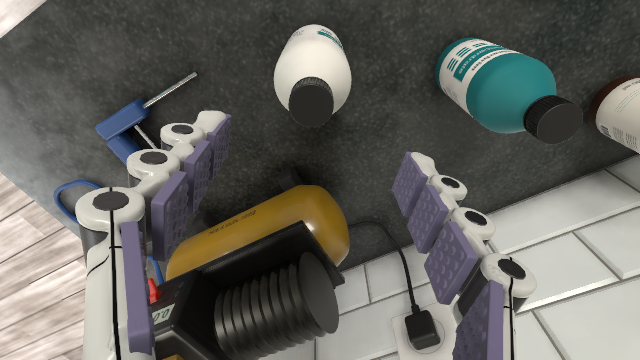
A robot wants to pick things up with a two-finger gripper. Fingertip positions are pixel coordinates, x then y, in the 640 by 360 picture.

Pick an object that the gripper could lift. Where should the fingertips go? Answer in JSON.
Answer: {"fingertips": [[505, 145], [583, 95]]}

